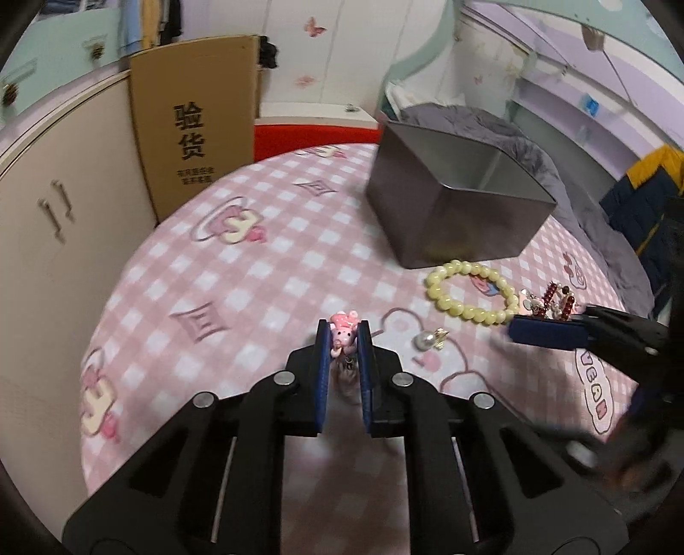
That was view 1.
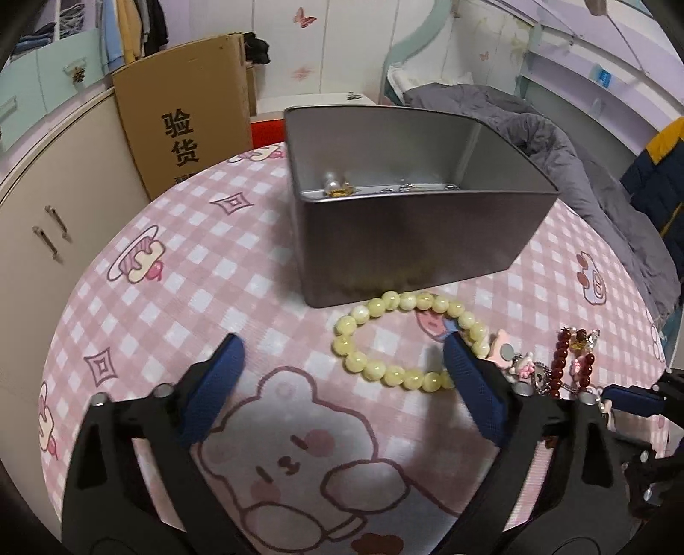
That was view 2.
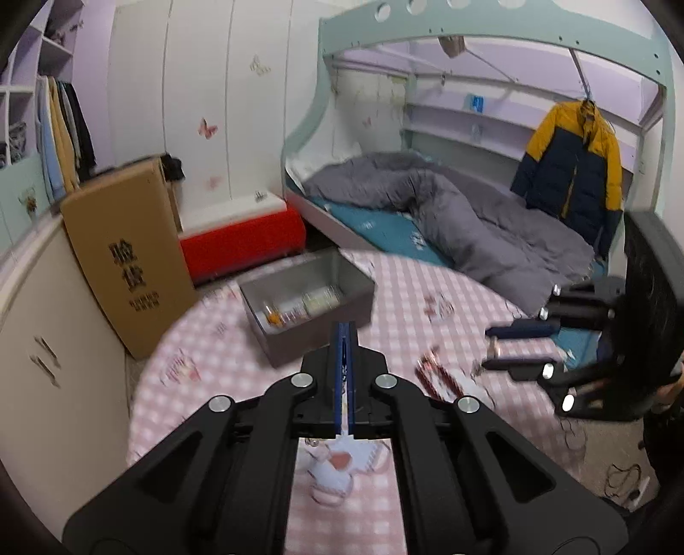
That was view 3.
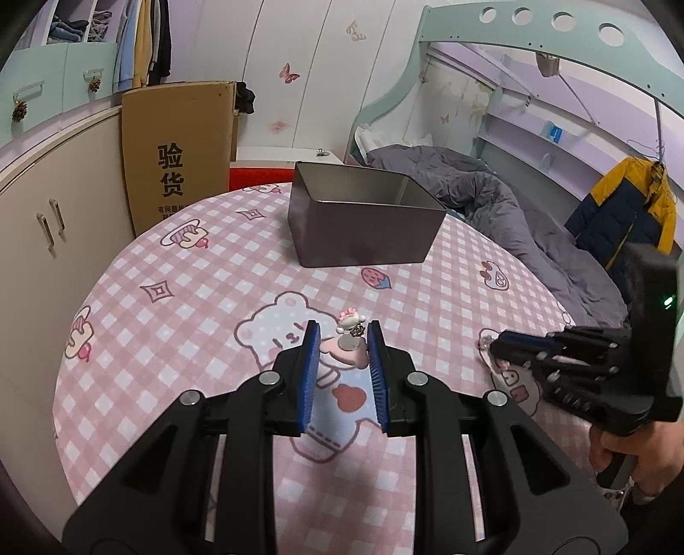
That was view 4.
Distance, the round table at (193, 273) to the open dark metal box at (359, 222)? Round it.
15 centimeters
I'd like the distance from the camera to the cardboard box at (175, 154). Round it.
77 centimeters
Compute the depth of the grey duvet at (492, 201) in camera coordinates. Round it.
103 centimeters
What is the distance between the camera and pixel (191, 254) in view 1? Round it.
15 centimeters
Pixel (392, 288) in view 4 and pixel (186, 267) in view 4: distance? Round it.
19 centimeters
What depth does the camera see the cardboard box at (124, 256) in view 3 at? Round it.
75 centimeters
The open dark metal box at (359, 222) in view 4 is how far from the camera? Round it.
22 centimeters
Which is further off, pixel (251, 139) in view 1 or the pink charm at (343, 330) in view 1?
pixel (251, 139) in view 1
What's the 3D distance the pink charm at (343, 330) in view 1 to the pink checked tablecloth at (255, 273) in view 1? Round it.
6 centimeters
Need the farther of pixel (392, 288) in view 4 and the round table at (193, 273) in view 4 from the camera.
pixel (392, 288) in view 4
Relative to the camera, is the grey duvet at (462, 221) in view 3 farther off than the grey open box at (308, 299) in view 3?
yes
